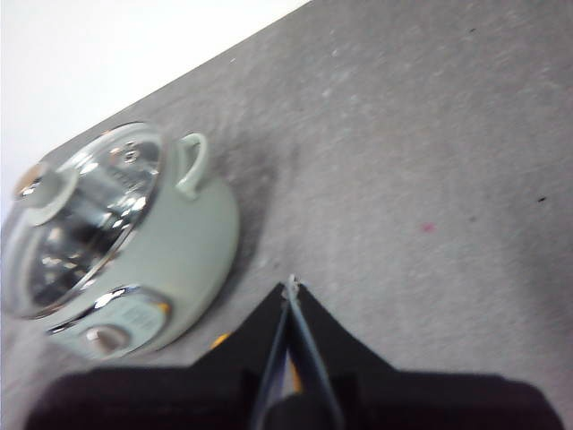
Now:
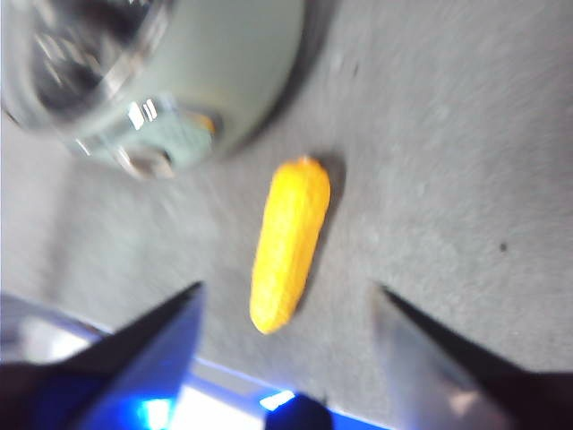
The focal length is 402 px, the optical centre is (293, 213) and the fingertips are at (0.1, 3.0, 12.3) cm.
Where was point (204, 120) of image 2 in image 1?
[160, 304]
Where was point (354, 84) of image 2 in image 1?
[276, 275]
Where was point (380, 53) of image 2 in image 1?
[292, 253]
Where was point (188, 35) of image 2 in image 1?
[150, 243]
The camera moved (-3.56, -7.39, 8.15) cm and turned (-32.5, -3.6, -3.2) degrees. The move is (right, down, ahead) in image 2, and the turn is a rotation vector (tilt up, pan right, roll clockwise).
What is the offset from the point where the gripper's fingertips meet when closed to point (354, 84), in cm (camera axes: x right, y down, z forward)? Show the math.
In image 1: (276, 275)
Lens distortion: small
With the camera's turn undone = (276, 275) rotated by (32.5, 3.6, 3.2) degrees = (305, 36)
Disparity in x = 305 - 354 = -49 px
Pixels from centre = 305 - 293 = 12 px
Depth = (focal length · move right - pixels from centre · move ahead) / disparity = (402 · (-3.56) - 12 · 8.15) / (-49) = (-1431.12 - 97.8) / (-49) = -1528.92 / (-49) = 31.2 cm
Right of the camera = (x - centre x) · depth / focal length = (354 - 293) · 31.2 / 402 = 4.7 cm
Down from the camera = (y - centre y) · depth / focal length = (84 - 213) · 31.2 / 402 = -10.0 cm
From the fingertips = (right, down, depth) - fingertips = (4.7, -10.0, 31.2) - (0.1, 3.0, 12.3) = (4.6, -13.0, 18.9) cm
If I closed now, would that point be between the fingertips? no
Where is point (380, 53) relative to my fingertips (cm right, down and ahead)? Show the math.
In image 1: (292, 253)
Lens distortion: small
With the camera's turn undone = (292, 253) rotated by (32.5, 3.6, 3.2) degrees = (324, 10)
Disparity in x = 324 - 380 = -56 px
Pixels from centre = 324 - 293 = 31 px
Depth = (focal length · move right - pixels from centre · move ahead) / disparity = (402 · (-3.56) - 31 · 8.15) / (-56) = (-1431.12 - 252.65) / (-56) = -1683.77 / (-56) = 30.1 cm
Right of the camera = (x - centre x) · depth / focal length = (380 - 293) · 30.1 / 402 = 6.5 cm
Down from the camera = (y - centre y) · depth / focal length = (53 - 213) · 30.1 / 402 = -12.0 cm
From the fingertips = (right, down, depth) - fingertips = (6.5, -12.0, 30.1) - (0.1, 3.0, 12.3) = (6.4, -15.0, 17.8) cm
If I closed now, would that point be between the fingertips? no
